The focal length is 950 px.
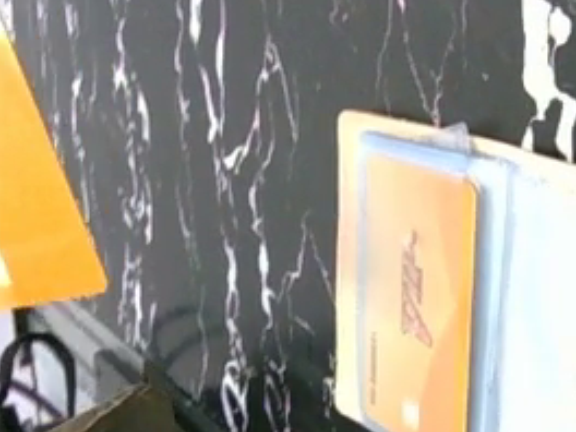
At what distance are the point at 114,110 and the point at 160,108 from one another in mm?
73

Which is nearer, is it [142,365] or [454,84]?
[454,84]

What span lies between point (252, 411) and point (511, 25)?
238mm

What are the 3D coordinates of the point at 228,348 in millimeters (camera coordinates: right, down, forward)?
(-26, 60, 436)

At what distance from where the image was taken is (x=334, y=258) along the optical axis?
336mm

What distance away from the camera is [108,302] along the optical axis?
0.598 m

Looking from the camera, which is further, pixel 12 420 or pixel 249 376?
pixel 12 420

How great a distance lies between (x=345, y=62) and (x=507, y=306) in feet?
0.364

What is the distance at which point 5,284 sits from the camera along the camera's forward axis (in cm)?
21.6

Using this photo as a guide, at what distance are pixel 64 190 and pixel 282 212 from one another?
0.170 meters

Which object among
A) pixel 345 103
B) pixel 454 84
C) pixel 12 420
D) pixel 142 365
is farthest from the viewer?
pixel 142 365

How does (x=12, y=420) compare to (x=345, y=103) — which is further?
(x=12, y=420)

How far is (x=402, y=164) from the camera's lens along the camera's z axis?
0.891ft

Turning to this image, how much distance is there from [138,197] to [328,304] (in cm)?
20.3

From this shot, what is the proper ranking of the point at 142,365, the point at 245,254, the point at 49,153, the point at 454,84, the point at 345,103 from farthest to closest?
1. the point at 142,365
2. the point at 245,254
3. the point at 345,103
4. the point at 454,84
5. the point at 49,153

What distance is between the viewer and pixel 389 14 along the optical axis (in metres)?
0.289

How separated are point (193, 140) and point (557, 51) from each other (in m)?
0.242

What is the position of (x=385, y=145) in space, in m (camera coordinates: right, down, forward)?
(0.029, -0.021, 0.281)

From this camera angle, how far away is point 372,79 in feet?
0.988

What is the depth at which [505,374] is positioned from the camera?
9.56 inches

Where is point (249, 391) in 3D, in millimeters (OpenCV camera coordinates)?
(-16, 78, 421)

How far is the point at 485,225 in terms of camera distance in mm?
242

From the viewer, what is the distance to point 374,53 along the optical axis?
0.982 ft
